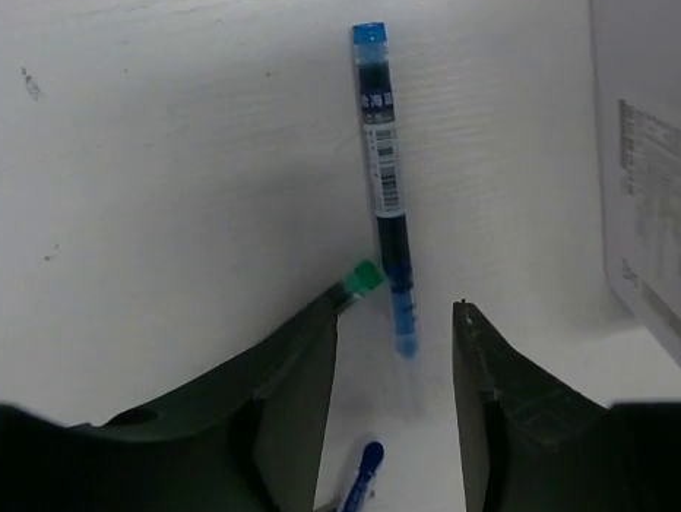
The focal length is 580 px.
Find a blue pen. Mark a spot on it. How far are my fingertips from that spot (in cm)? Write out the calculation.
Where the fingertips would meet: pixel (392, 314), depth ≈ 14.9 cm
Blue pen: pixel (370, 40), depth ≈ 16.2 cm
Forward = object depth − fingertip depth = 16.2 − 14.9 = 1.3 cm
Right of the fingertips ≈ -0.7 cm
Down from the fingertips ≈ -7.6 cm
Straight-line distance = √(forward² + right² + down²) = √(1.3² + (-0.7)² + (-7.6)²) = 7.7 cm
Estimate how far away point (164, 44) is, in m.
0.160
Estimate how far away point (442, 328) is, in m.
0.212
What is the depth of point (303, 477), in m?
0.111
